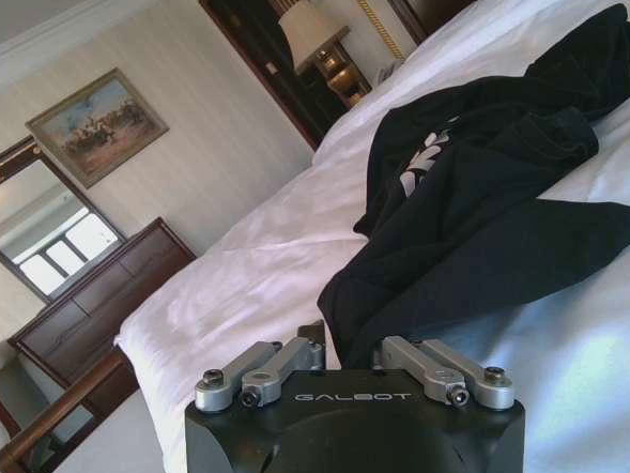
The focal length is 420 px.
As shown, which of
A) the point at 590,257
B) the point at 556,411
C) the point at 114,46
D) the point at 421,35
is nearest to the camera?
the point at 556,411

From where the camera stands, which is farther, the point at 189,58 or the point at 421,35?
the point at 189,58

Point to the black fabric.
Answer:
(475,243)

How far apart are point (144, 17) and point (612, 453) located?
4065 millimetres

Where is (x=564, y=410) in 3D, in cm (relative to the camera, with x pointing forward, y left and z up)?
(18.1, -10.8, -7.6)

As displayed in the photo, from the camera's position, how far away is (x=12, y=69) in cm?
300.9

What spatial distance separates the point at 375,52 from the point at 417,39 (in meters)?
0.405

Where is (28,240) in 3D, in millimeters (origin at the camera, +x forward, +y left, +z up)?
(2939, 2003, -27)

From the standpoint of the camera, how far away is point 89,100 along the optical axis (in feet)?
10.511

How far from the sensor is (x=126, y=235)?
3.247m

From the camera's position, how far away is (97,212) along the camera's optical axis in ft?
10.300

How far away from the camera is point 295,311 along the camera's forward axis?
45.9cm

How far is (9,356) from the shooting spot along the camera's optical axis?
2402 mm

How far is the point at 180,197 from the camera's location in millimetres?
3448

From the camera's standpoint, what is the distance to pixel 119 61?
3.328m

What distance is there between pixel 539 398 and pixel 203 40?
13.182 feet

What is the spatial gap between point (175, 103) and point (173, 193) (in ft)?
2.477

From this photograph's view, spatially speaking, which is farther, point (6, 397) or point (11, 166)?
point (11, 166)
